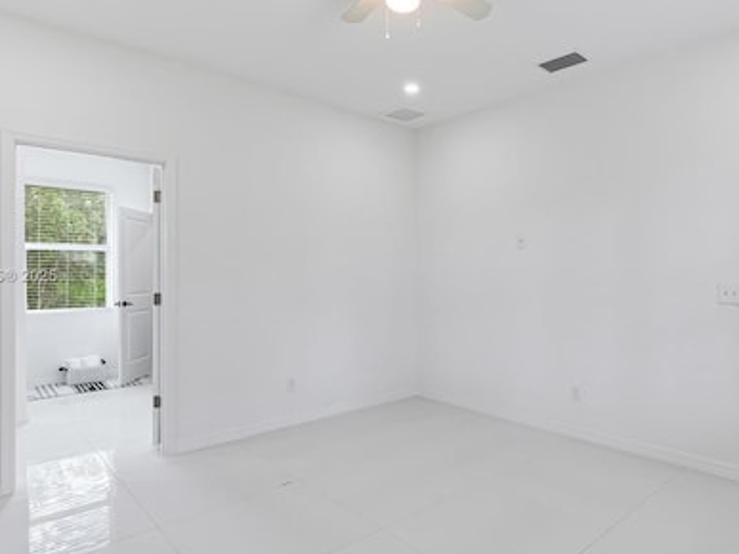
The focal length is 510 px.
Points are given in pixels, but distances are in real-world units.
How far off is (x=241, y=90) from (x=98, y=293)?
3599 mm

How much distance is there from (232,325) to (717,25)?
4.01 meters

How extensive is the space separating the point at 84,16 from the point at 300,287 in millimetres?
2405

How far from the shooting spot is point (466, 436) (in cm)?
405

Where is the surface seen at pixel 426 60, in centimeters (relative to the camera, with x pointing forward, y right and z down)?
(367, 44, -158)

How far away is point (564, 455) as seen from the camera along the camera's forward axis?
11.7 feet

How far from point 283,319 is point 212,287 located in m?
0.68

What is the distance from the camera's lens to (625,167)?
11.9 ft

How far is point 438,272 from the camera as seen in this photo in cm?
518

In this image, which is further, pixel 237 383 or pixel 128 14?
pixel 237 383

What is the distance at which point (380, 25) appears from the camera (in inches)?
127

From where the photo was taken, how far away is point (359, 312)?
5004 mm

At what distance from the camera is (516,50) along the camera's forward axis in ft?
11.3

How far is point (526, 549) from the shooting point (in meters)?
2.37

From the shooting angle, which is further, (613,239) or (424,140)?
(424,140)

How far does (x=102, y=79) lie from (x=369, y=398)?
3.42m

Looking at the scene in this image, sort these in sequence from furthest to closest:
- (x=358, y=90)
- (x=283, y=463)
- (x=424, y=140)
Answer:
(x=424, y=140) → (x=358, y=90) → (x=283, y=463)

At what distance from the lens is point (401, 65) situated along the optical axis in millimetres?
3793

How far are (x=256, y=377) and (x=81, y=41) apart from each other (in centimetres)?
268

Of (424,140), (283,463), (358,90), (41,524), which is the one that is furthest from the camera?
(424,140)

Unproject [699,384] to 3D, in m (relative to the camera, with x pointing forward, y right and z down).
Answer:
(3.20, 2.25, 0.73)

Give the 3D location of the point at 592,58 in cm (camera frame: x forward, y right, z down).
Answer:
(351, 164, -159)
